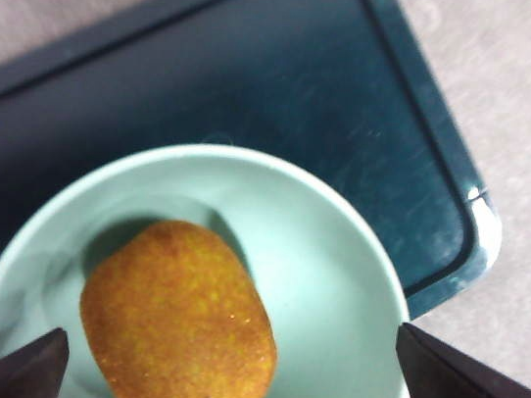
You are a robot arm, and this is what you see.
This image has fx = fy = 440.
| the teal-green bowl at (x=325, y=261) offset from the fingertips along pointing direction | 4.2 cm. |
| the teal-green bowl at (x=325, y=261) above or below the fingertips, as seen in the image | Above. |
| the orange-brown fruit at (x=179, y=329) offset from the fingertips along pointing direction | 1.2 cm. |
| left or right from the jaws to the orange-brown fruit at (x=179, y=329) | Left. |
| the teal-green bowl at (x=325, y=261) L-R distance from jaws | Right: 3.2 cm. |
